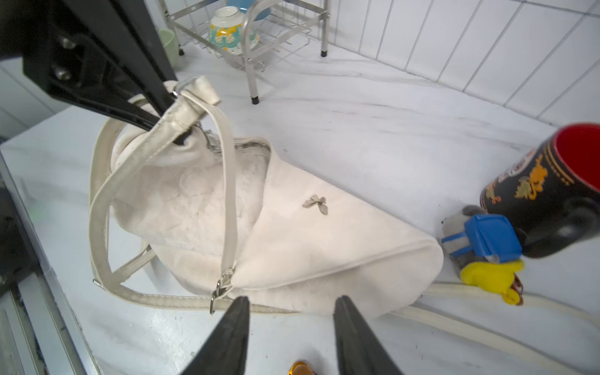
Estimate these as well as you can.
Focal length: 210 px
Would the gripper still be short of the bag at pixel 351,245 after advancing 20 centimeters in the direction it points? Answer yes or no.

no

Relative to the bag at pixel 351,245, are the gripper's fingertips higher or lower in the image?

lower

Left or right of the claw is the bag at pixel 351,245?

right

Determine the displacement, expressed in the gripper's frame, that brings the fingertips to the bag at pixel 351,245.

right by 5.7 centimeters, down by 5.3 centimeters and forward by 10.0 centimeters

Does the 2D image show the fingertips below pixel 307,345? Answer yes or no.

no

